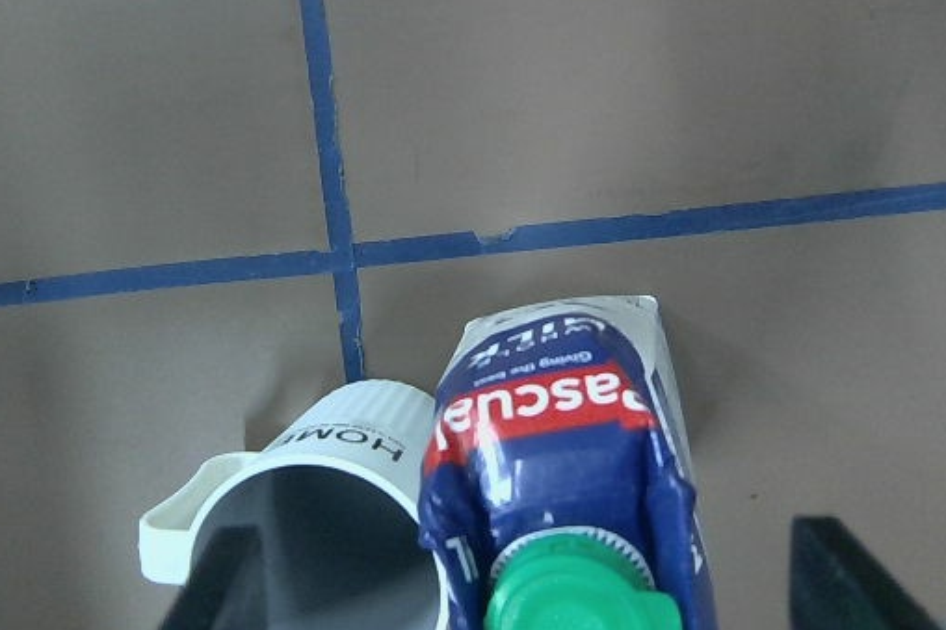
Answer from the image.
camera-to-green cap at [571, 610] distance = 15 cm.
